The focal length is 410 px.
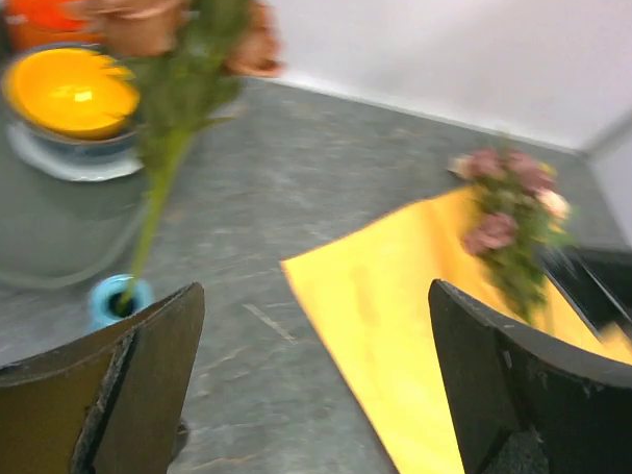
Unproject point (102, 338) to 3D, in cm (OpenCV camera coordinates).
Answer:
(-4.9, 2.3, 9.2)

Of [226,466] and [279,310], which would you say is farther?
[279,310]

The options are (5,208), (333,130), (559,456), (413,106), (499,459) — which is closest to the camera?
(559,456)

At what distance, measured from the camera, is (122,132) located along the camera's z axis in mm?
421

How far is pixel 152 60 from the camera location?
19.6 cm

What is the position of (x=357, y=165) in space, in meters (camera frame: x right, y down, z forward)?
(0.062, -0.108, 0.612)

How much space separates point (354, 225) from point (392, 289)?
101 mm

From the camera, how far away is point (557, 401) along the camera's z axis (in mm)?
68

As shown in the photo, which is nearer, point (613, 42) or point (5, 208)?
point (5, 208)

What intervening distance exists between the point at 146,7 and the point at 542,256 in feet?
1.004

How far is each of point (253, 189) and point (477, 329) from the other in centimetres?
44.8

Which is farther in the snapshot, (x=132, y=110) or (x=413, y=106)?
(x=413, y=106)

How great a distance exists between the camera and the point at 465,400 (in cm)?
11.1

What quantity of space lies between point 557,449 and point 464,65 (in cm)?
72.1

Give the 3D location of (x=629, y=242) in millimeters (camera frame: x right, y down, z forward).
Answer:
(616, 10, 786)

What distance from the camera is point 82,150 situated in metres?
0.408

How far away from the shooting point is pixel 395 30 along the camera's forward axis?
24.04 inches

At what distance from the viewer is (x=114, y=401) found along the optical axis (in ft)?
0.275

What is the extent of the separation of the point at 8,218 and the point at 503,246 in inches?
23.40

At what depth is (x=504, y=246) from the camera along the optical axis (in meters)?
0.570

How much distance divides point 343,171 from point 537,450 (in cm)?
53.9

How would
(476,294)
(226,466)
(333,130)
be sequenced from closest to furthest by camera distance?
1. (226,466)
2. (476,294)
3. (333,130)

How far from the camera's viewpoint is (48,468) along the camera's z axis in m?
0.067
